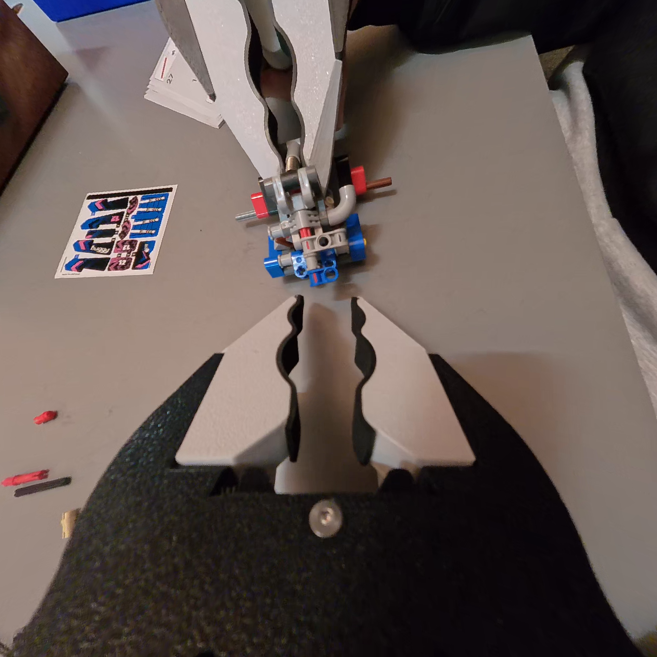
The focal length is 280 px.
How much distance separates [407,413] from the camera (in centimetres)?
7.5

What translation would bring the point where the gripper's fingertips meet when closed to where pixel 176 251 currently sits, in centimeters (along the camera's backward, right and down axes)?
(-4.5, -10.9, -4.1)

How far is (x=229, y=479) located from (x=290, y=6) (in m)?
0.187

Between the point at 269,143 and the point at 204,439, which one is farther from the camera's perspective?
the point at 269,143

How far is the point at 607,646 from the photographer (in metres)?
0.040

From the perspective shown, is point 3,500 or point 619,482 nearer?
point 619,482

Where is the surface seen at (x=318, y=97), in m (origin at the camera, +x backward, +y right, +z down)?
(-0.130, -0.005, -0.109)

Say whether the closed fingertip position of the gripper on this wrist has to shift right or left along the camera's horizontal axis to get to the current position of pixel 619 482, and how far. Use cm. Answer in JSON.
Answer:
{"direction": "right", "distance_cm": 12.3}

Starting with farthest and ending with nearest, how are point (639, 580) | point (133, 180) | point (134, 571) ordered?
point (133, 180) → point (639, 580) → point (134, 571)

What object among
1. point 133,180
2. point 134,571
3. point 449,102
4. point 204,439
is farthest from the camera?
point 133,180

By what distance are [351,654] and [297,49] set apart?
0.194m

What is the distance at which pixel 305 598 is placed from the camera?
0.041 metres

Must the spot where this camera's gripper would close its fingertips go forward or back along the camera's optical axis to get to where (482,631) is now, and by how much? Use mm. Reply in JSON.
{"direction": "back", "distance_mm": 114}

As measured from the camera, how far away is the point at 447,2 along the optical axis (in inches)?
7.32

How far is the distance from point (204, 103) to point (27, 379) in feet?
0.829

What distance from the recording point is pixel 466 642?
1.48 inches

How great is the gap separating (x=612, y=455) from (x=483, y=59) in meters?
0.268

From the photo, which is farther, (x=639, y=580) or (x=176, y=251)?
(x=176, y=251)

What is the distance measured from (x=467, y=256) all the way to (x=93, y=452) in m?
0.245

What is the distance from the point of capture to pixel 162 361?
0.564ft

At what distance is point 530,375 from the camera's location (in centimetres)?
13.5

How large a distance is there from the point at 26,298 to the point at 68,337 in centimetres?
5.9

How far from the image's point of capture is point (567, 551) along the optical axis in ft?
0.162

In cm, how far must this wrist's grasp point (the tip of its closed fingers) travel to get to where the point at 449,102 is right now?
17.6

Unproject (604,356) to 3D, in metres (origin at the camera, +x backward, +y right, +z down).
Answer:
(-0.132, 0.132, 0.014)

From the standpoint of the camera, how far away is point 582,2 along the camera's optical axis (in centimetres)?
20.1

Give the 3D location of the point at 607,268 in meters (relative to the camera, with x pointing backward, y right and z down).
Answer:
(-0.186, 0.189, -0.041)
